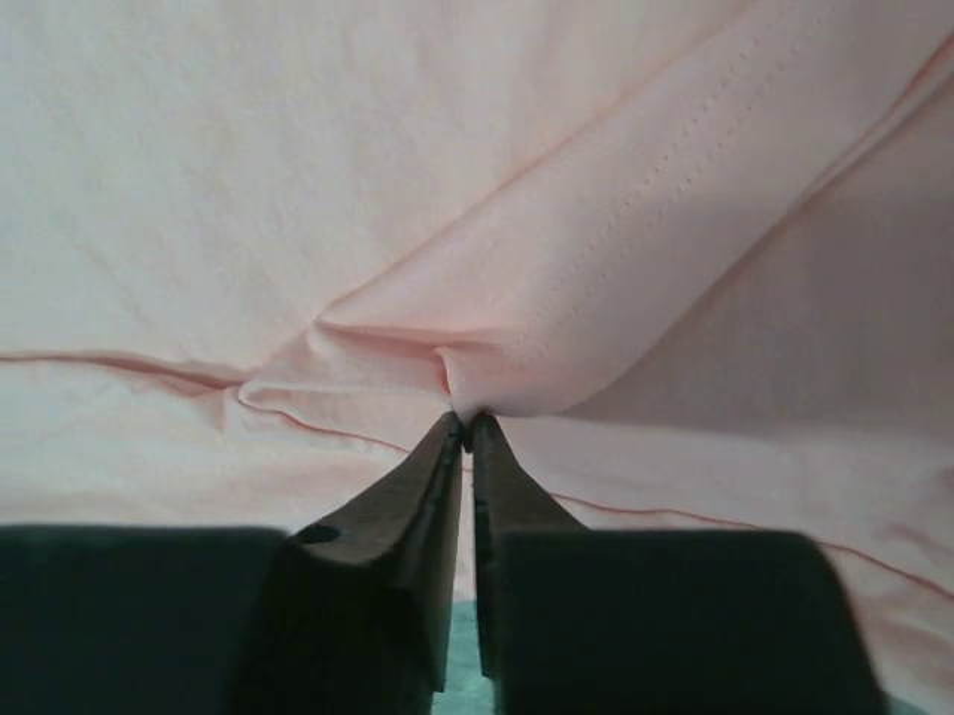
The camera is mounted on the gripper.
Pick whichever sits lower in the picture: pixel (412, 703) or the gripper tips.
In the picture, pixel (412, 703) appears lower than the gripper tips.
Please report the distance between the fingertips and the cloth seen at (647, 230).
The gap from the gripper tips to the cloth seen at (647, 230) is around 2.5 in.
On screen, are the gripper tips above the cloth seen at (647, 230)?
No.
